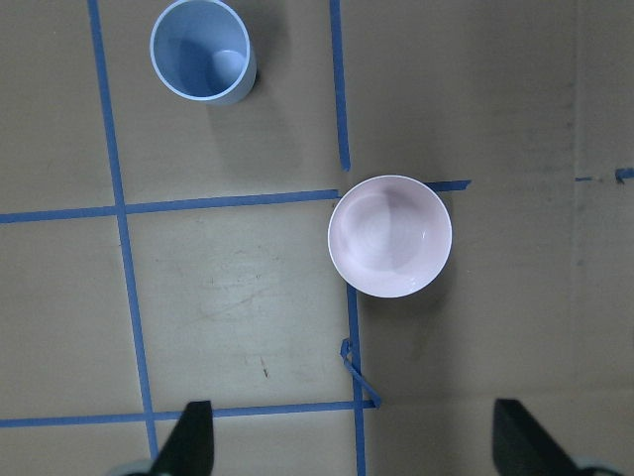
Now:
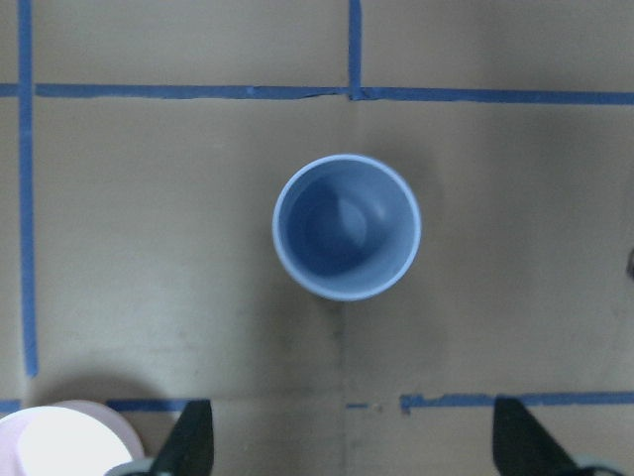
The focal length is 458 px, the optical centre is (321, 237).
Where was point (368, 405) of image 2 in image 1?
[591, 177]
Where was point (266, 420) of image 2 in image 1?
[516, 193]
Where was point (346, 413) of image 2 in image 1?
[575, 184]
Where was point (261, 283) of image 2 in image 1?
[512, 88]
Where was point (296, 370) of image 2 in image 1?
[538, 154]
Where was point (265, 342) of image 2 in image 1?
[515, 134]
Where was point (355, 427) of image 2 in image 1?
[581, 195]
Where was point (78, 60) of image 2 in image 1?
out of view
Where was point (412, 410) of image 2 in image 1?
[624, 180]
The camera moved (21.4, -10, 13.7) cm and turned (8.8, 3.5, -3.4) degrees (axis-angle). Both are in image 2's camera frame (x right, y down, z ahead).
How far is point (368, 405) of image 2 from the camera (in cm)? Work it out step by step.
Same point in image 1: (591, 177)
Lens distortion: small
Without the rotation = (591, 177) rotated by (-8.8, -3.5, 3.4) degrees = (554, 263)
Shift in x = 554 − 368 = 186 px
Pixels from centre = 554 − 321 = 233 px
Depth = (focal length × move right − pixels from centre × move ahead) / shift = (458 × 21.4 − 233 × 13.7) / 186 = (9801.2 − 3192.1) / 186 = 6609.1 / 186 = 35.5 cm
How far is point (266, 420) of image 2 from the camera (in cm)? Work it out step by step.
Same point in image 1: (516, 193)
Lens distortion: small
Without the rotation = (516, 193) rotated by (-8.8, -3.5, 3.4) degrees = (484, 274)
Shift in x = 484 − 266 = 218 px
Pixels from centre = 484 − 321 = 163 px
Depth = (focal length × move right − pixels from centre × move ahead) / shift = (458 × 21.4 − 163 × 13.7) / 218 = (9801.2 − 2233.1) / 218 = 7568.1 / 218 = 34.7 cm
